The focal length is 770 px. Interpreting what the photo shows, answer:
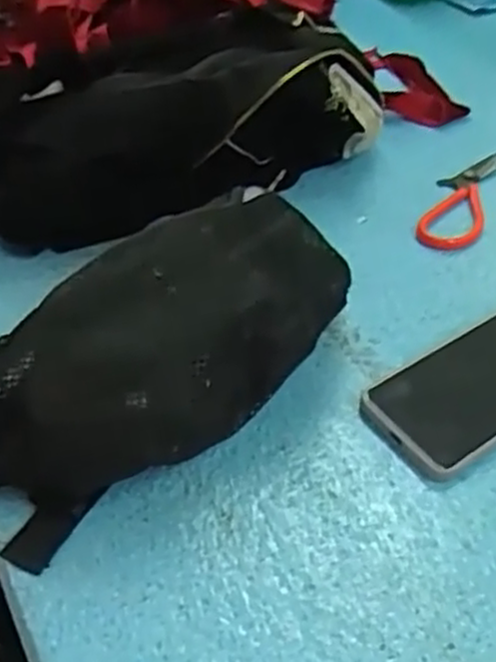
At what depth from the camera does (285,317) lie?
444 millimetres

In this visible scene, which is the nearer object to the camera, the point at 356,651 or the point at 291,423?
the point at 356,651

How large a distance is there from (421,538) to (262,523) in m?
0.087

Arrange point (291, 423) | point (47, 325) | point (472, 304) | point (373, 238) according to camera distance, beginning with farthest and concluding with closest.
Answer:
point (373, 238)
point (472, 304)
point (291, 423)
point (47, 325)

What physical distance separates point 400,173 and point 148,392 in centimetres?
35.7

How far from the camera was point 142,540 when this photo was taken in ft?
1.368

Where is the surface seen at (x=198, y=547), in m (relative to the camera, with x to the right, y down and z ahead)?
(-0.026, 0.115, 0.413)

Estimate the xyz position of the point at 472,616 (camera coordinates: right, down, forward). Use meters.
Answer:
(0.114, 0.145, 0.382)

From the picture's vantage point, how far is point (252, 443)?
459 millimetres

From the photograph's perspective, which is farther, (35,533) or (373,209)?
(373,209)

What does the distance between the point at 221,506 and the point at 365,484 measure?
0.083 meters

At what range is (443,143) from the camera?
700 mm

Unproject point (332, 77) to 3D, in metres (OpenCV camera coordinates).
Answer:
(0.068, -0.201, 0.613)

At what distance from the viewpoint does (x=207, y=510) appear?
427 mm

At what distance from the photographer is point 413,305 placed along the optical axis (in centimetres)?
54.5

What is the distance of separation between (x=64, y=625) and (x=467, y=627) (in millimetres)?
198

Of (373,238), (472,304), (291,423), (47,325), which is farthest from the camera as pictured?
(373,238)

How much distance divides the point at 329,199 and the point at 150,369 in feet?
0.955

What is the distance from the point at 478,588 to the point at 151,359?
0.681 ft

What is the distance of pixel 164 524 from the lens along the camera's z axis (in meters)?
0.421

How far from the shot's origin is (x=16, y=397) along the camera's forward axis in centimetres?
41.5

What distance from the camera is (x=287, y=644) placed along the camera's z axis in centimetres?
37.5

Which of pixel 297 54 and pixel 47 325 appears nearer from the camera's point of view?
pixel 47 325
